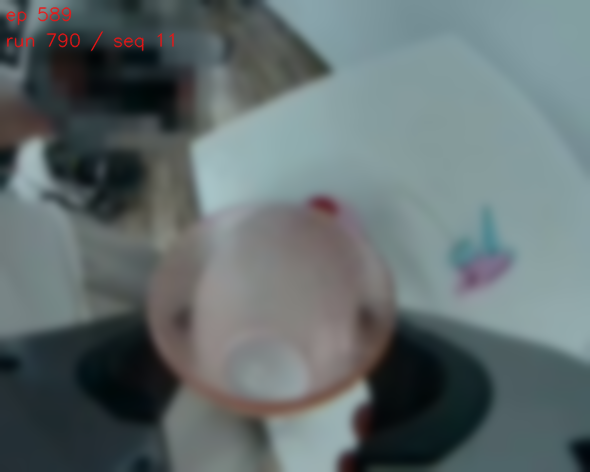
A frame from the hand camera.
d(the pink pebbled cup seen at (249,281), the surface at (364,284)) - 0.04m.
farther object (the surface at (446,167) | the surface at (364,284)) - The surface at (446,167).
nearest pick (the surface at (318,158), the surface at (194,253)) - The surface at (194,253).
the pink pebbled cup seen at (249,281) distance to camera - 0.09m.
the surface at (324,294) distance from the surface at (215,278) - 0.04m.
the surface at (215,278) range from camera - 0.08m.
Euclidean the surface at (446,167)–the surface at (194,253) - 0.32m.
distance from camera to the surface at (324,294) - 0.09m.
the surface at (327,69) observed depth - 1.21m.
